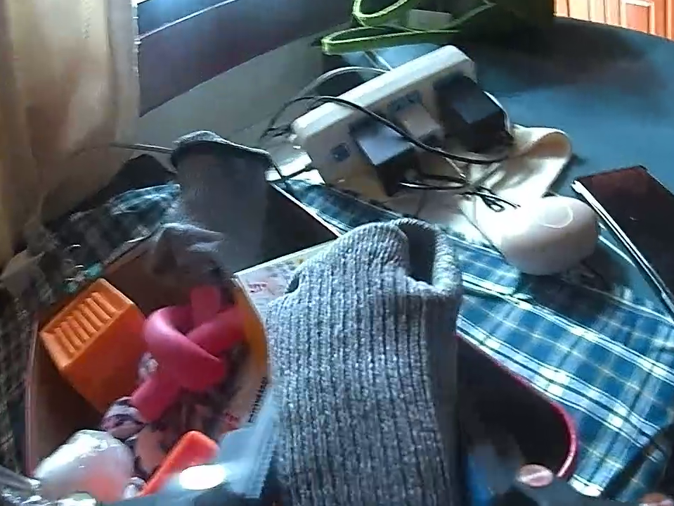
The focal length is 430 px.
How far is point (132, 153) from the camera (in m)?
0.48
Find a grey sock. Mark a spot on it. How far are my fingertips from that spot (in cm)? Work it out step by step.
Where the fingertips would meet: pixel (367, 401), depth ≈ 12.9 cm
Grey sock: pixel (363, 331), depth ≈ 9.9 cm
Forward = object depth - fingertip depth = 9.9 - 12.9 = -3.0 cm
Right of the fingertips ≈ -0.1 cm
Down from the fingertips ≈ -2.5 cm
Distance = √(forward² + right² + down²) = √((-3.0)² + (-0.1)² + (-2.5)²) = 3.9 cm
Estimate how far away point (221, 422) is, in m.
0.17
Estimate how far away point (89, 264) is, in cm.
34.4
